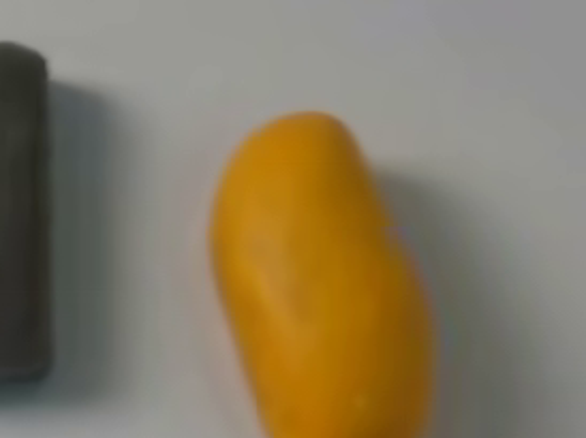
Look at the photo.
Input: Can you tell how far the spot at pixel (x=330, y=349) is from the camera?
Output: Around 393 millimeters.
Input: Work out whether the spot at pixel (x=497, y=327) or the spot at pixel (x=274, y=415) is the more distant one.
Output: The spot at pixel (x=497, y=327).
Input: How far away does the spot at pixel (x=366, y=208) sit from the point where this was shot?
Output: Around 421 millimeters.
